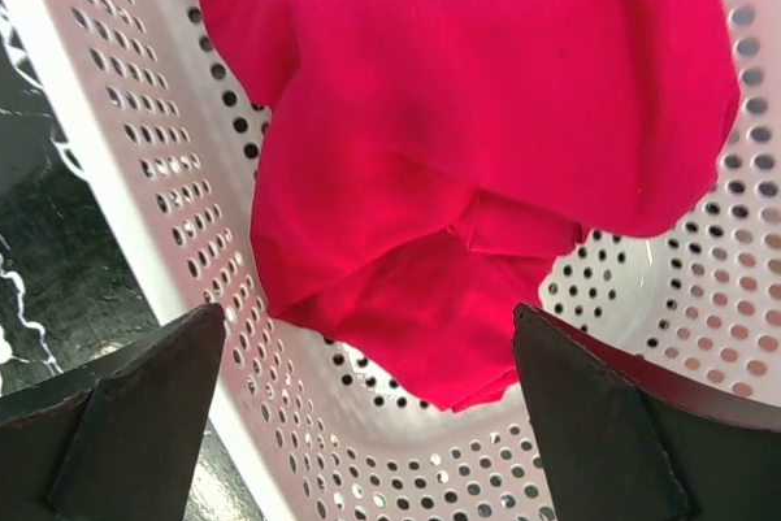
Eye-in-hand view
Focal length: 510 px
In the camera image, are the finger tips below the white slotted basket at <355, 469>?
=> no
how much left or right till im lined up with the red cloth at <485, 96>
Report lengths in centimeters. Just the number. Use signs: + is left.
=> -4.0
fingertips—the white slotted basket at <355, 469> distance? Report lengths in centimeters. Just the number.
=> 13.0
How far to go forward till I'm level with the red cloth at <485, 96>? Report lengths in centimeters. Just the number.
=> 6.7
